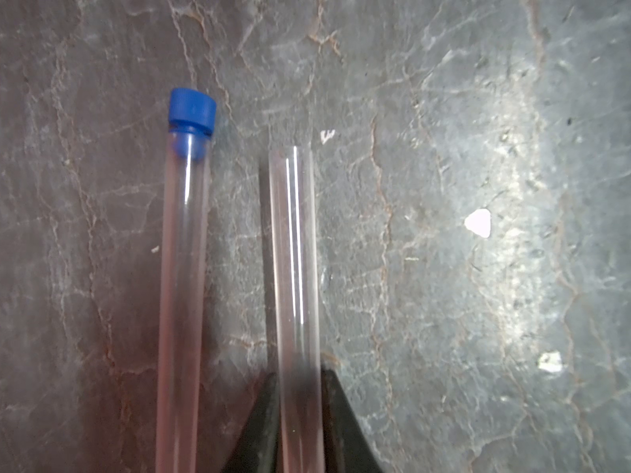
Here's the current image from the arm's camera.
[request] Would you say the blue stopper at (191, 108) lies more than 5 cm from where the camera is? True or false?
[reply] true
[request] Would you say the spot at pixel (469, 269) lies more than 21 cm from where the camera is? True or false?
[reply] false
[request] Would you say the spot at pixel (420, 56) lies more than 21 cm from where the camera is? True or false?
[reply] false
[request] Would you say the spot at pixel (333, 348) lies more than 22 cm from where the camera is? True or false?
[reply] false
